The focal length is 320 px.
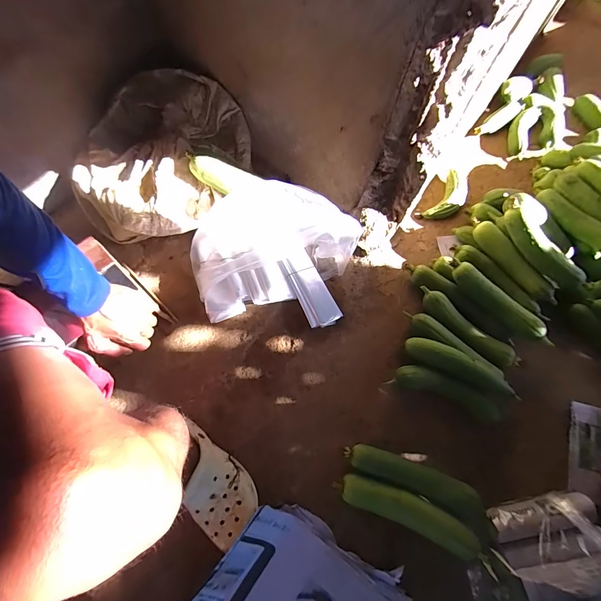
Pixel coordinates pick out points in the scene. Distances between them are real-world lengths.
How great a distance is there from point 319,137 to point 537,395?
29.64 inches

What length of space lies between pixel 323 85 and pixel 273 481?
0.79 meters

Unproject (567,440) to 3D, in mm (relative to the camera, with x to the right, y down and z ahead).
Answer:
(560, 294, 662)

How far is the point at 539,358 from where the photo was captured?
724mm

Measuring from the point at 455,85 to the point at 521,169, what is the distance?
53.2cm

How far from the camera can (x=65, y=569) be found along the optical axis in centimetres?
18.4

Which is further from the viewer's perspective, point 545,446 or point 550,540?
point 545,446

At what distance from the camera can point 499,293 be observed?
0.66m

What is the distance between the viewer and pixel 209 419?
2.115 ft

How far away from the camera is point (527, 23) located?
2.678 feet

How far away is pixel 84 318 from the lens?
0.49m

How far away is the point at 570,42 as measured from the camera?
1.10m

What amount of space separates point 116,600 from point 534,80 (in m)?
1.63

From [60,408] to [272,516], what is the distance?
1.521 feet

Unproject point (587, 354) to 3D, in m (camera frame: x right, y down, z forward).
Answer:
(0.654, 0.124, 0.720)

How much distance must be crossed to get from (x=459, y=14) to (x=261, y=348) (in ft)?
2.06

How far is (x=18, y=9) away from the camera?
56.6 centimetres

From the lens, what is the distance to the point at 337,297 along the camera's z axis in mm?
764

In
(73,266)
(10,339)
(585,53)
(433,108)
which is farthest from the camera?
(585,53)

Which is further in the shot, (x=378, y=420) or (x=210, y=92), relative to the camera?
(x=210, y=92)

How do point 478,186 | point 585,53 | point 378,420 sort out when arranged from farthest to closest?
1. point 585,53
2. point 478,186
3. point 378,420

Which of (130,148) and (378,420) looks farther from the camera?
(130,148)

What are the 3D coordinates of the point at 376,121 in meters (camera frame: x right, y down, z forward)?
(0.142, -0.335, 0.590)
